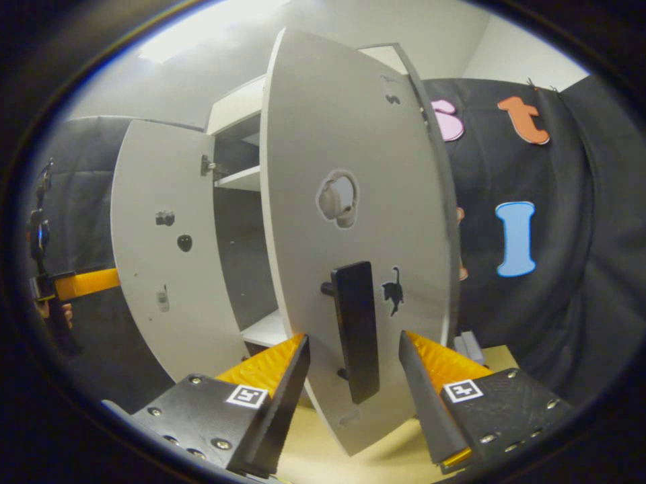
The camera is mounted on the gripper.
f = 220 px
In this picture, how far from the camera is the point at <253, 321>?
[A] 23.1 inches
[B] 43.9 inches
A
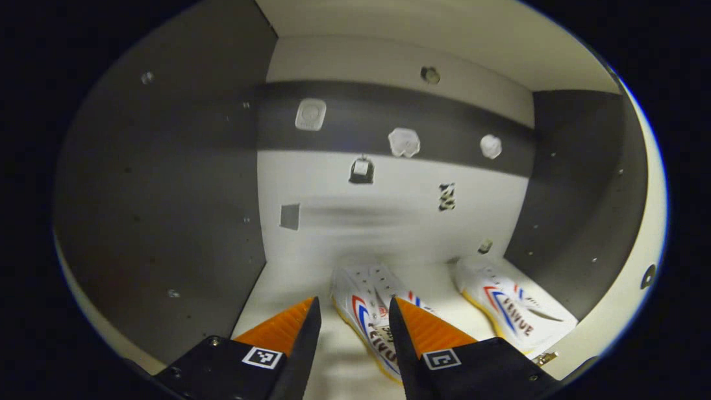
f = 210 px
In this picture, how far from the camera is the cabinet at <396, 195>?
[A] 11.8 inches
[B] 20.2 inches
A
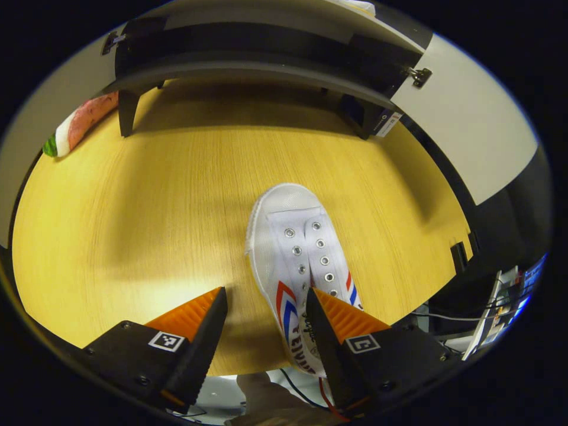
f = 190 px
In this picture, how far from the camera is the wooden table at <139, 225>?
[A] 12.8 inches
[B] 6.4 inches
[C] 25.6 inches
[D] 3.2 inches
B
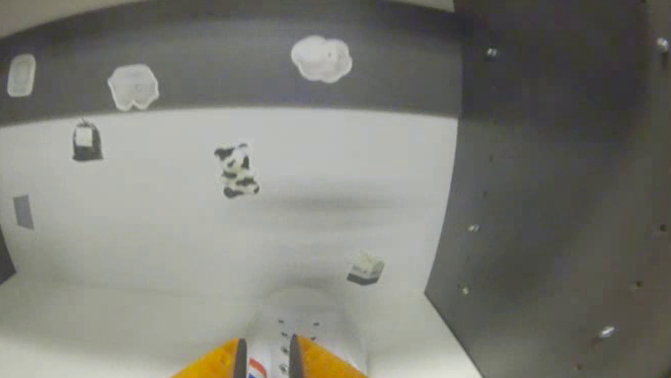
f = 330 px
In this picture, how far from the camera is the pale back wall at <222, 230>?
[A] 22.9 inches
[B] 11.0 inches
B
